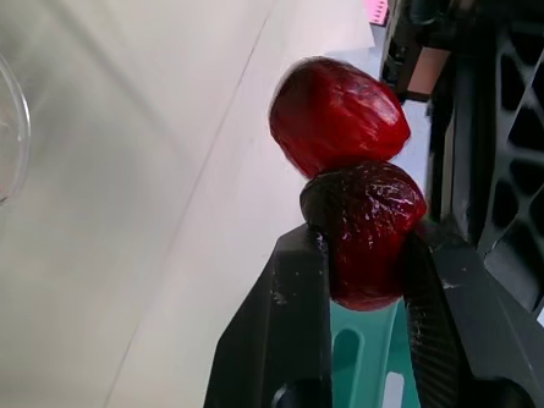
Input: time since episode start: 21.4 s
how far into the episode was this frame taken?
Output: It was taken 21.4 s after the episode started.
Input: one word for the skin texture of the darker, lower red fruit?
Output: wrinkled
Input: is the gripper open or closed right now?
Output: It's closed on something, with the fingers held apart by it.
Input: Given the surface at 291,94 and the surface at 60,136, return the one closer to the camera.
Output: It's the surface at 291,94.
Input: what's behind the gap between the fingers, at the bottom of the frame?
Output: a teal plastic tray-like object
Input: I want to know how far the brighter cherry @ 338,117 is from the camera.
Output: It's about 93 mm away.
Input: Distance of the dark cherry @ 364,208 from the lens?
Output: Its depth is about 87 mm.
